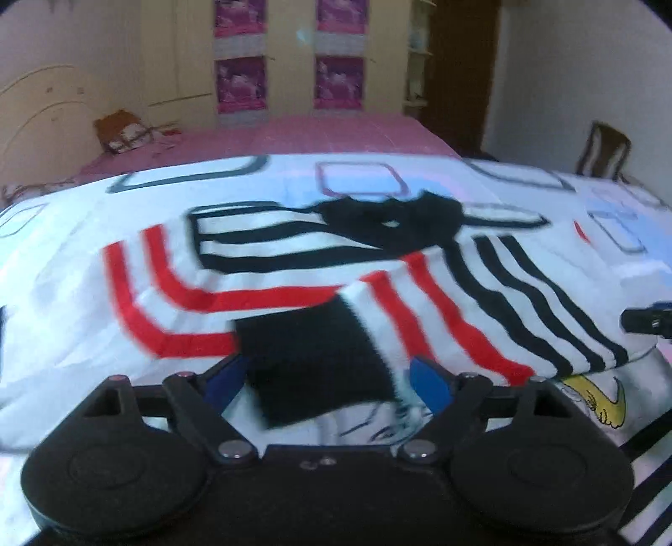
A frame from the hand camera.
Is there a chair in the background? Yes, there is a brown chair in the background on the right.
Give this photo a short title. Striped shirt before a gripper
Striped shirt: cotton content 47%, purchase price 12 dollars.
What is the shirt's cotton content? The shirt's cotton content is 47%.
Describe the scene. A striped shirt in white, black and red lies on a pale patterned sheet, with one sleeve folded across its front. The black gripper is in the foreground. Behind are a pink bed, cream cupboards with pink pictures, and a brown chair.
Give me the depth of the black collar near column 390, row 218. ~12.0 inches
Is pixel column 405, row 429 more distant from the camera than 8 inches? no
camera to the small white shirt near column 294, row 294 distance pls ~8.6 inches
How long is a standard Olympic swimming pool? A standard Olympic swimming pool is 50 metres long.
